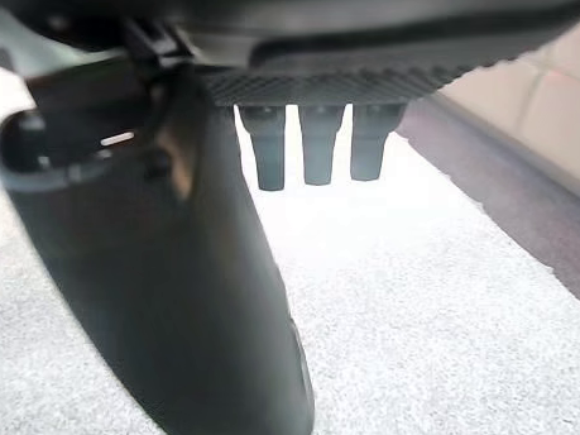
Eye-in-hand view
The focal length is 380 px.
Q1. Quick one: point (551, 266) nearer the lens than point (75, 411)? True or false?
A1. false

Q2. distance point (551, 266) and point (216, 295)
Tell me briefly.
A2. The straight-line distance between point (551, 266) and point (216, 295) is 664 millimeters.

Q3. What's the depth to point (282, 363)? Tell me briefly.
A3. The z-distance from the camera to point (282, 363) is 83 millimeters.

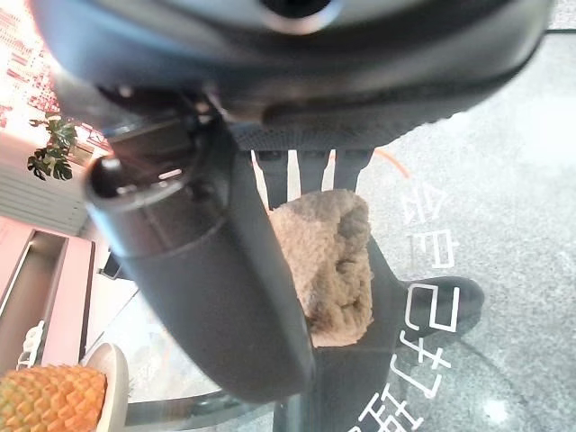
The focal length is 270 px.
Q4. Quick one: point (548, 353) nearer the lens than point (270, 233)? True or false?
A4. false

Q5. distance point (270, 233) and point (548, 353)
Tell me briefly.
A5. The straight-line distance between point (270, 233) and point (548, 353) is 119 millimeters.

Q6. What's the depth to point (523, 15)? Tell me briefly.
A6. The z-distance from the camera to point (523, 15) is 40 millimeters.

